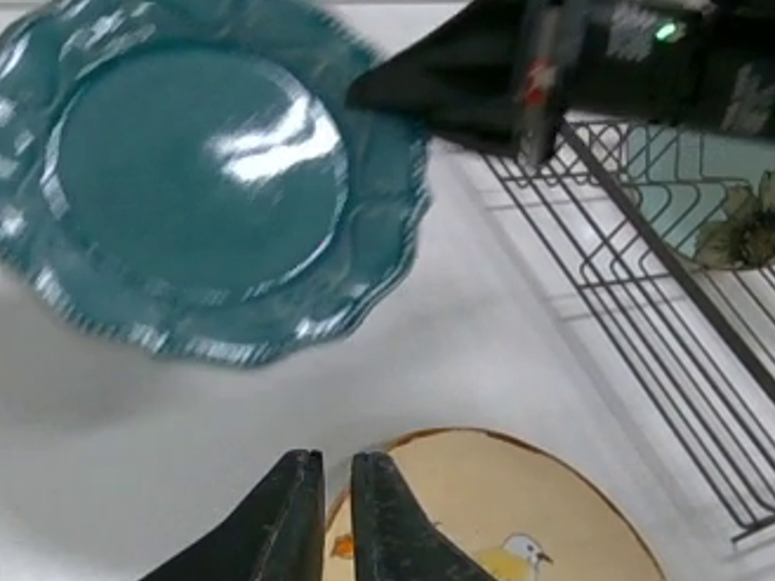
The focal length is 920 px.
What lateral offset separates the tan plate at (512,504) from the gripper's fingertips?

8.5 cm right

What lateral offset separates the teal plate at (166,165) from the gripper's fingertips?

8.1 cm left

